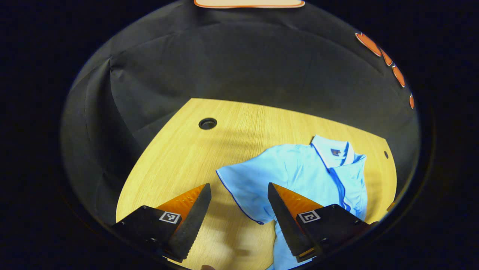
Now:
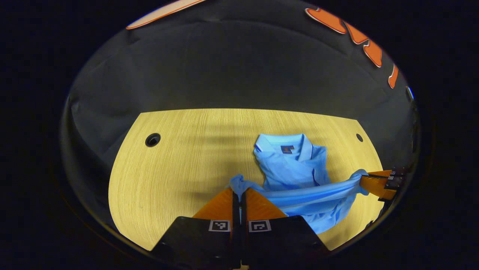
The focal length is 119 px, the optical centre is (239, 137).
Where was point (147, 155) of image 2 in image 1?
[200, 137]
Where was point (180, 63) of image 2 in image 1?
[257, 55]
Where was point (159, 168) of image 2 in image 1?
[212, 152]
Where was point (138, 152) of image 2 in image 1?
[189, 132]
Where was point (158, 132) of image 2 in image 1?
[213, 117]
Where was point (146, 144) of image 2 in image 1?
[200, 126]
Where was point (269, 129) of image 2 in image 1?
[320, 134]
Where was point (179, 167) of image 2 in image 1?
[237, 153]
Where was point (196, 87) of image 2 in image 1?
[266, 82]
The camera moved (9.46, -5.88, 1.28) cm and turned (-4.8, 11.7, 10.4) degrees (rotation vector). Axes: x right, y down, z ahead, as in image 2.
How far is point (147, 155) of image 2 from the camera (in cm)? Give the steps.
Same point in image 1: (200, 137)
Lens distortion: too large to triangulate
Estimated depth ~ 27.2 cm
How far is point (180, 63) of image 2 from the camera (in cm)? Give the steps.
Same point in image 1: (257, 55)
Lens distortion: too large to triangulate
Estimated depth ~ 20.4 cm
